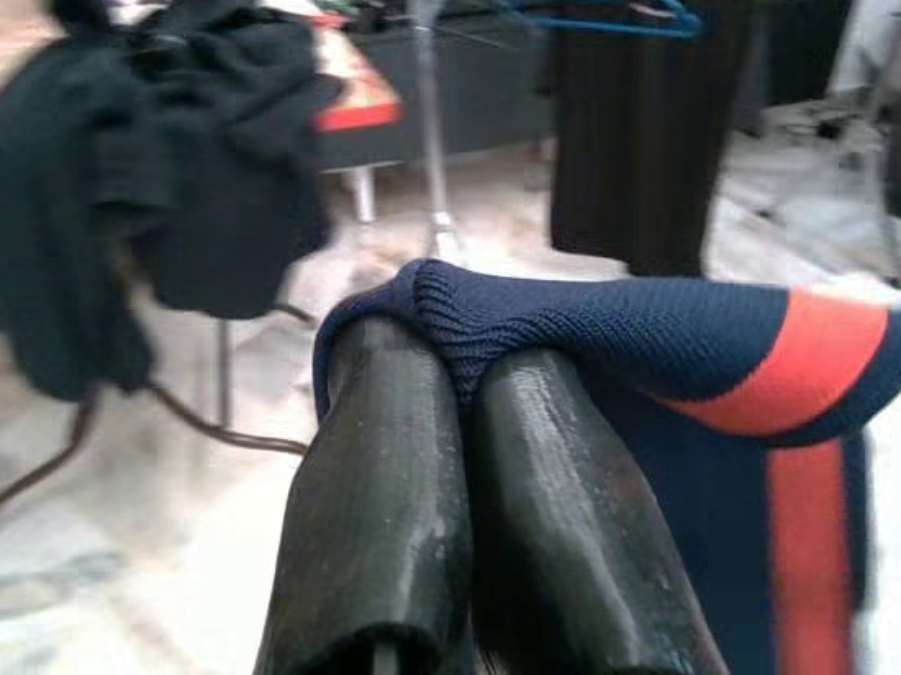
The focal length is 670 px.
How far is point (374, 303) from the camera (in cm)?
8.6
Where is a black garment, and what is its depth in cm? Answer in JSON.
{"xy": [154, 140], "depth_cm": 59.1}
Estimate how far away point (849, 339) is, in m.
0.084
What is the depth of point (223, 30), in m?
0.668
